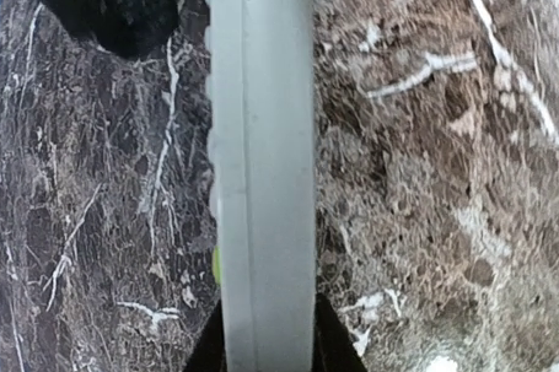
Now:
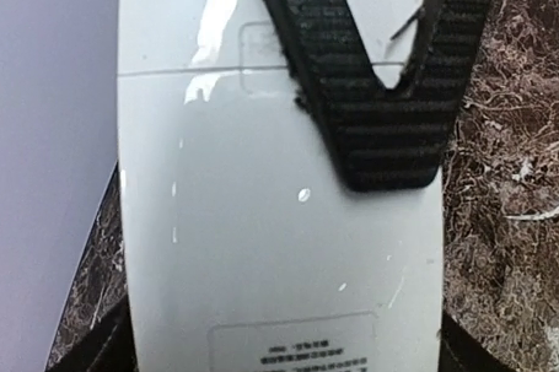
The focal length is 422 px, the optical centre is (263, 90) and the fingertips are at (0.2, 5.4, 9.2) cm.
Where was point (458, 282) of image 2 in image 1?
[334, 187]
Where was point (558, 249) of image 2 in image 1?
[440, 117]
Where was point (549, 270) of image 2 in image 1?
[437, 144]
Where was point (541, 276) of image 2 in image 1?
[428, 154]
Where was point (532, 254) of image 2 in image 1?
[410, 131]
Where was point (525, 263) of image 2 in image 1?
[404, 143]
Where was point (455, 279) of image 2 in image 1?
[328, 184]
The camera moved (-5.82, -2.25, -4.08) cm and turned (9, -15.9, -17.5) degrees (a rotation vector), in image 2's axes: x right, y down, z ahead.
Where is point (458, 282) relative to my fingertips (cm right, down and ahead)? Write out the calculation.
In image 1: (334, 187)
Lens distortion: too large to triangulate
Depth by eye ≈ 25.8 cm
Right of the camera ≈ 14.0 cm
Down from the camera ≈ 13.8 cm
Offset = (right, down, depth) − fingertips = (14.0, 13.8, 25.8) − (0.2, 5.4, 9.2) = (13.8, 8.4, 16.6) cm
Between the fingers? no
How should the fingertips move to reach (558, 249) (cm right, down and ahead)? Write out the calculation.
In image 1: (440, 117)
Lens distortion: too large to triangulate
Depth by eye ≈ 22.5 cm
Right of the camera ≈ 20.2 cm
Down from the camera ≈ 10.9 cm
Offset = (right, down, depth) − fingertips = (20.2, 10.9, 22.5) − (0.2, 5.4, 9.2) = (20.0, 5.5, 13.3) cm
Between the fingers? no
